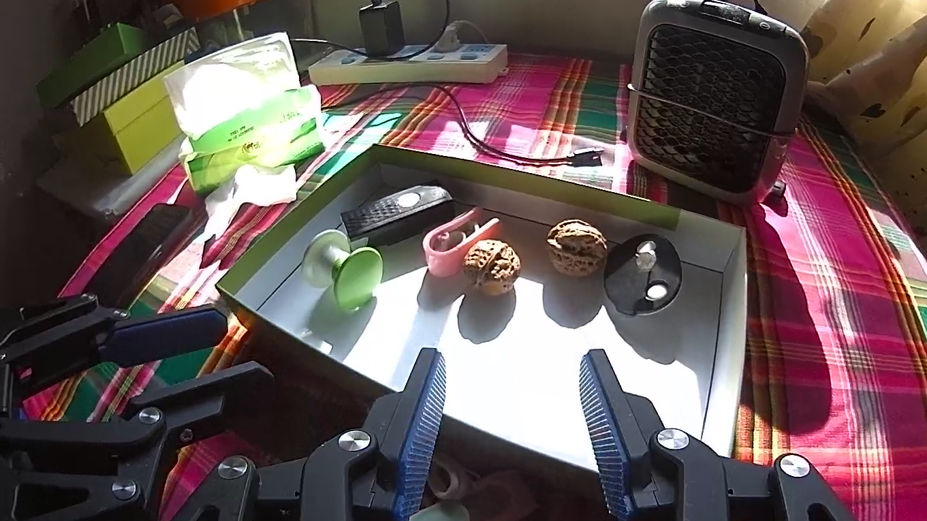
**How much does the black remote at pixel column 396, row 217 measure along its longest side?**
0.064 metres

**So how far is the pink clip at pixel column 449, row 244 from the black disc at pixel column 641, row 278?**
0.103 metres

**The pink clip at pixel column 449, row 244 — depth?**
0.228 metres

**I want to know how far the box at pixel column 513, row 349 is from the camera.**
0.191 metres

